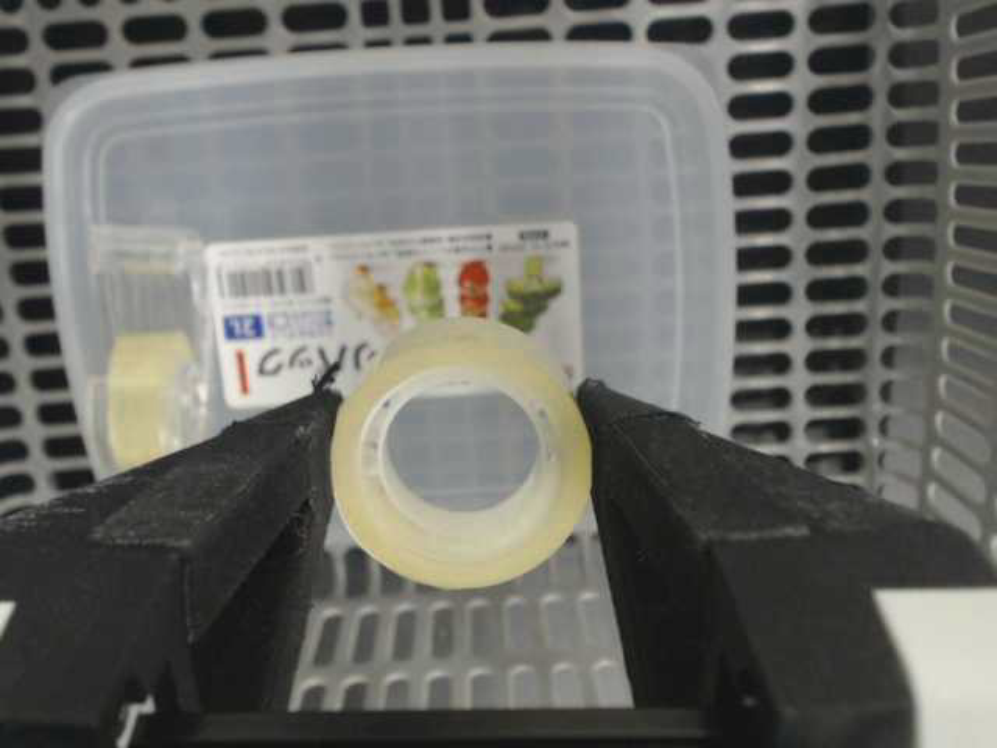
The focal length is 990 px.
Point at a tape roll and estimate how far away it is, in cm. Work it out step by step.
Location: (438, 546)
Endpoints: (332, 453), (589, 453)
Size in pixels = 589 - 332 = 257 px
Actual size ≈ 3.9 cm
Depth = focal length · actual size / size in pixels = 990 · 3.9 / 257 = 15.0 cm
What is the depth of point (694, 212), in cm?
30.1
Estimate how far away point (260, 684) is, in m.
0.125
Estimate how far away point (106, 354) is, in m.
0.292
